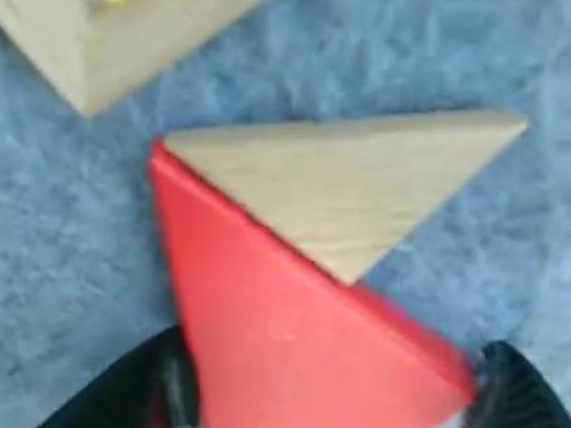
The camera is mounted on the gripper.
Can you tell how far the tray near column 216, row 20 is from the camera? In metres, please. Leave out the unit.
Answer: 0.077
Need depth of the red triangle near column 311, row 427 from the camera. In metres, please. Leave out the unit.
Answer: 0.111
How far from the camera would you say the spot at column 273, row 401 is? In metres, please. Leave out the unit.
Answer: 0.109
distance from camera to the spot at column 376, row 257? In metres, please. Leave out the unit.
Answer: 0.098
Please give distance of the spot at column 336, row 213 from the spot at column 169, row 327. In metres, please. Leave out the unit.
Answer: 0.043
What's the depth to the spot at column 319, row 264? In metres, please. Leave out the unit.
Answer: 0.097
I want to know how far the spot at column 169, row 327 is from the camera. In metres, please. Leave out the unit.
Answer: 0.117
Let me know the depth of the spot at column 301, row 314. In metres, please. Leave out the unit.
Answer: 0.099
